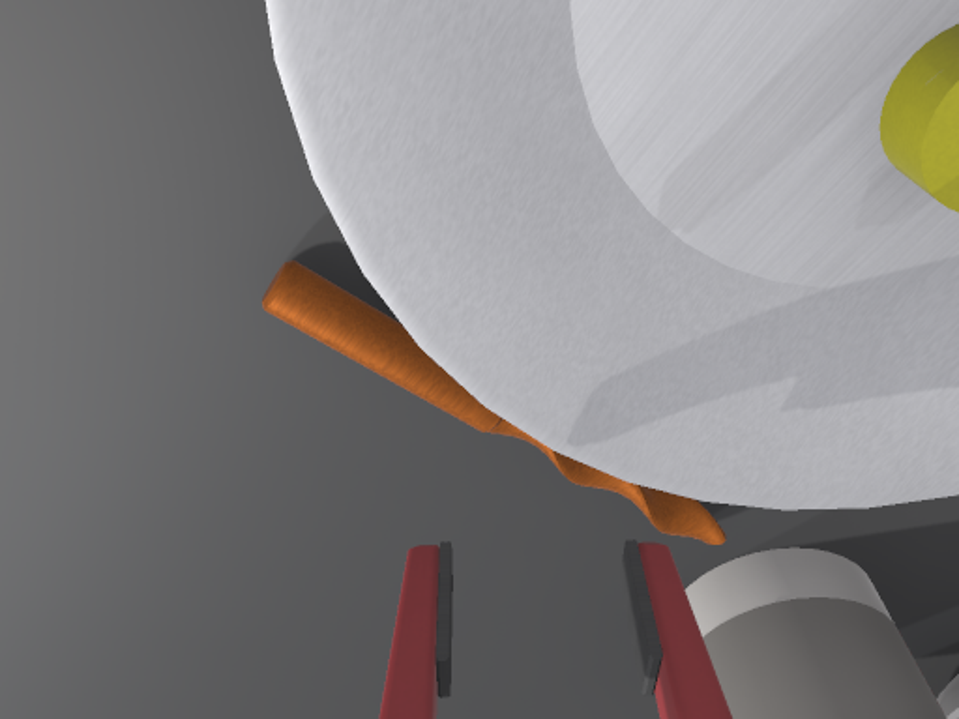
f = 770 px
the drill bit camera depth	5.8 inches.
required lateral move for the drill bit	Left.
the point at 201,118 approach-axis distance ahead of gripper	1.8 inches.
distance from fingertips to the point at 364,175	2.6 inches.
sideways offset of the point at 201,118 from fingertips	2.2 inches left.
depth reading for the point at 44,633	8.0 inches.
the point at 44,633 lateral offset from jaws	4.9 inches left.
